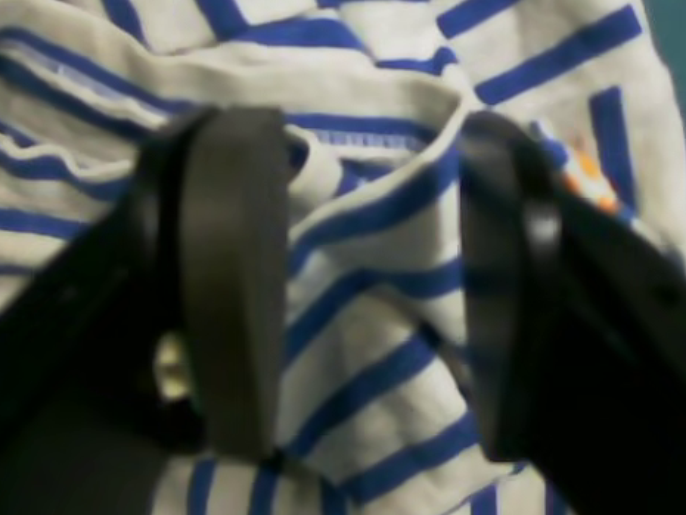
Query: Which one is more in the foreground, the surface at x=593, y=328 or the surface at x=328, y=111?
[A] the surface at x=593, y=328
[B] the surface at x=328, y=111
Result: [A]
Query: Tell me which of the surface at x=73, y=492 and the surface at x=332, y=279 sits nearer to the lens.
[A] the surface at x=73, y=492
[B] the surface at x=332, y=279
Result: [A]
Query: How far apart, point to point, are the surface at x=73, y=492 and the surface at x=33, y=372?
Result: 13mm
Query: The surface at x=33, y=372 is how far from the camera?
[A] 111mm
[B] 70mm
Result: [B]
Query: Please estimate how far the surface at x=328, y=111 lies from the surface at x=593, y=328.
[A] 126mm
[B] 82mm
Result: [B]
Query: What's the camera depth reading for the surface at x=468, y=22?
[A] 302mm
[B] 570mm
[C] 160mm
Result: [C]
